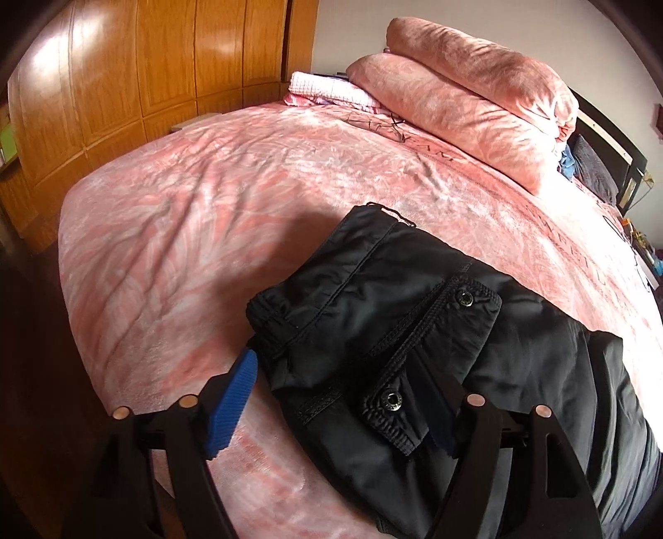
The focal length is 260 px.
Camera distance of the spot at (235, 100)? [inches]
54.7 in.

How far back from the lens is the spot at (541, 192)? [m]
0.430 m.

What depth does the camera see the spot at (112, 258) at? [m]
0.191 m.

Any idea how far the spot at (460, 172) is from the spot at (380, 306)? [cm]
39.5 cm.

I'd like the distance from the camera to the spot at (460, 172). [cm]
40.2 cm.

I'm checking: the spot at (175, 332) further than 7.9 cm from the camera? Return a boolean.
True

